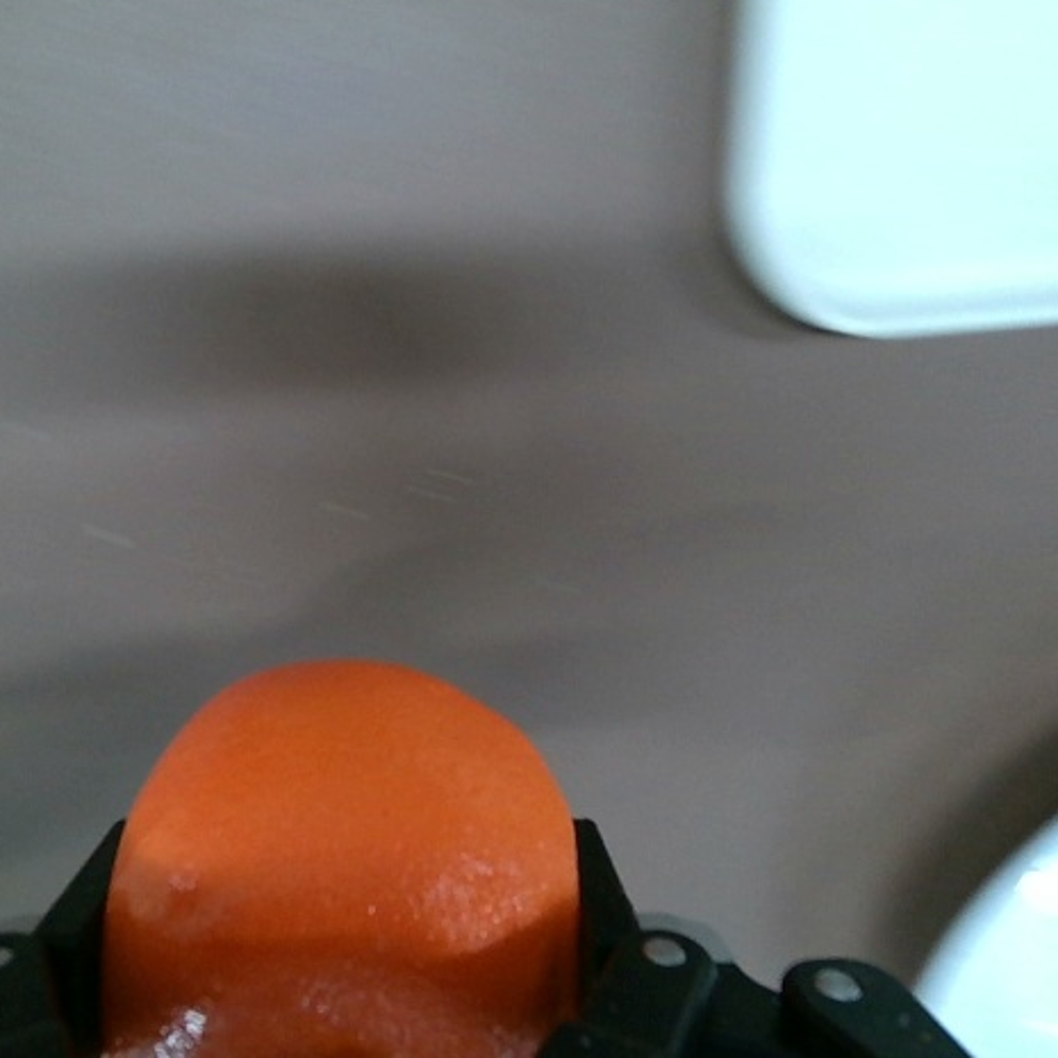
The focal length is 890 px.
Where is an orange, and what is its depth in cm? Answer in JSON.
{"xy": [344, 881], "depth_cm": 10.9}
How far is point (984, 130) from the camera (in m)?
0.193
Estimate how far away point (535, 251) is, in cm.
19.5
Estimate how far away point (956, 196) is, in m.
0.198
